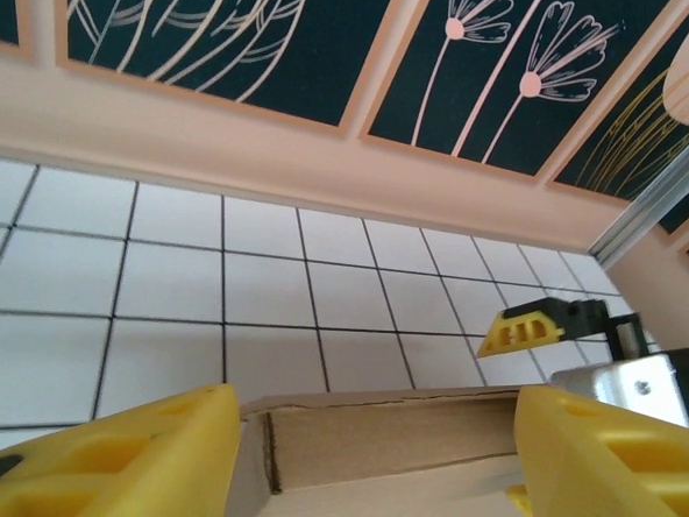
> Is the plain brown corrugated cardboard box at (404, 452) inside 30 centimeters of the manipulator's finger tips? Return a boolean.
True
